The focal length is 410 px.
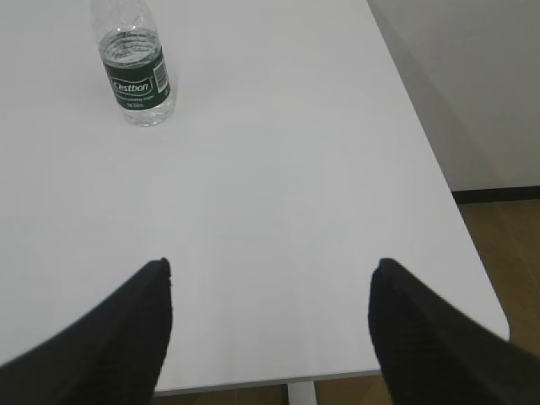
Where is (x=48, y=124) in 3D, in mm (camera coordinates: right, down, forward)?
(-248, -70, 463)

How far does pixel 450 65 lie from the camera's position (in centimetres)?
86.3

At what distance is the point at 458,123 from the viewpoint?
3.328ft

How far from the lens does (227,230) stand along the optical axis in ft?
1.266

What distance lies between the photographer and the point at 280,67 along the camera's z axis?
21.10 inches

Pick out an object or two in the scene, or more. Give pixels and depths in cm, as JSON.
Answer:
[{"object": "bottle", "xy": [135, 71], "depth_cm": 40.3}, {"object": "brown floor", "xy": [506, 245], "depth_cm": 130.5}]

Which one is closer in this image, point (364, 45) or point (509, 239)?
point (364, 45)

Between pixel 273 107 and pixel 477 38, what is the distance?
547 mm

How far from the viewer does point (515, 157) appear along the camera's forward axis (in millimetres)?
1158

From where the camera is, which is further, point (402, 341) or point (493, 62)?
point (493, 62)

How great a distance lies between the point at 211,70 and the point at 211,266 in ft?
0.903

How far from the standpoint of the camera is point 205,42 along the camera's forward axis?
0.563 meters

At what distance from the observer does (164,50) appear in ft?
1.799

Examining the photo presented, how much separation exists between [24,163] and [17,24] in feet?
0.871

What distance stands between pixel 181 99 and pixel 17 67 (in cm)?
21.5

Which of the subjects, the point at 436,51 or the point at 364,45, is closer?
the point at 364,45

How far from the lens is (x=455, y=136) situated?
105.3 cm

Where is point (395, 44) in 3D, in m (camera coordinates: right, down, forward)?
(0.239, -0.277, 0.807)
